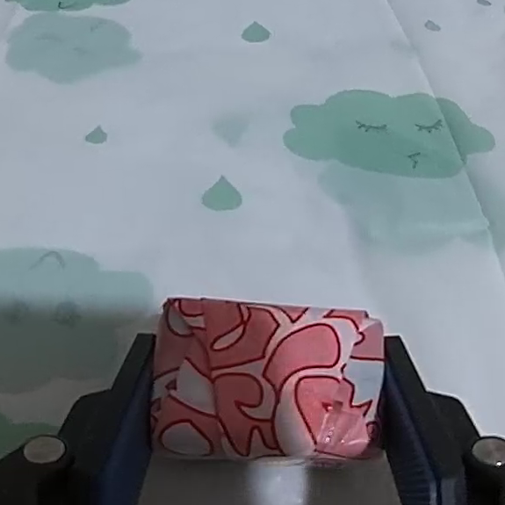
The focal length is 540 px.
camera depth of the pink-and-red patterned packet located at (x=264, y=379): 10.0 centimeters.
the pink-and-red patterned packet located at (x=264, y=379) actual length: 4.5 centimeters.
